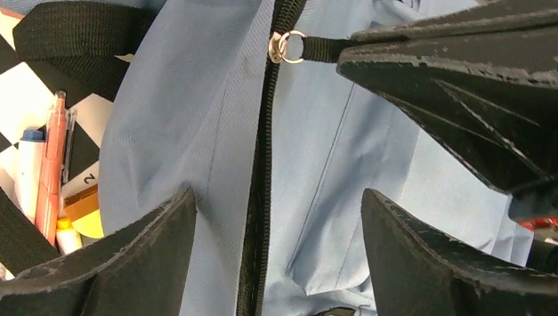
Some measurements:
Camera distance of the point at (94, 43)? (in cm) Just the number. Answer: 19.2
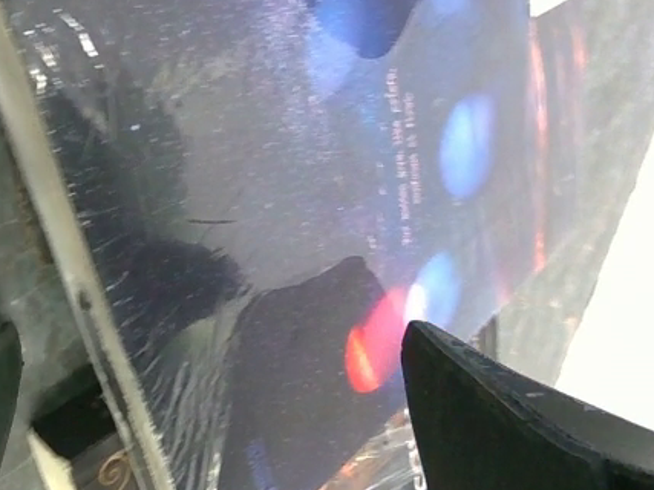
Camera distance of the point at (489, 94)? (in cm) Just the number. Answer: 21.7
